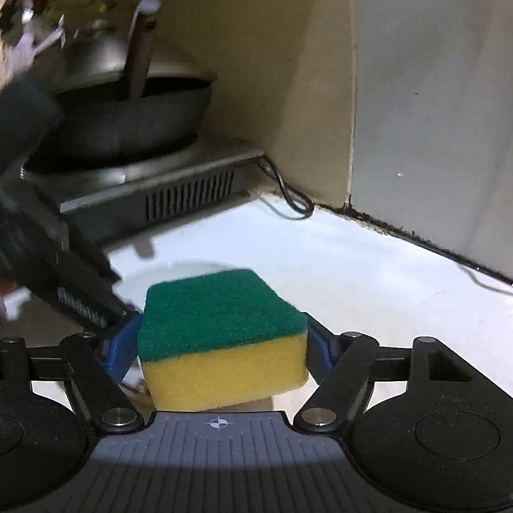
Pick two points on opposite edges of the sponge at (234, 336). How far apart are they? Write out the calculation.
True span ≈ 5.8 cm
Endpoints: (139, 354), (306, 323)
Apparent span = sqrt((306 - 139)^2 + (354 - 323)^2) = 170 px
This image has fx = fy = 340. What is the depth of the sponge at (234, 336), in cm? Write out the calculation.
Depth = focal length * true span / apparent span = 340 * 5.8 / 170 = 11.6 cm
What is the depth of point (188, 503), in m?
0.037
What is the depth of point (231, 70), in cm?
48.1
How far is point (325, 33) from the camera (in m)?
0.342
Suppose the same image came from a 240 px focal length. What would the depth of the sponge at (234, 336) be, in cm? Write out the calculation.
Depth = focal length * true span / apparent span = 240 * 5.8 / 170 = 8.2 cm
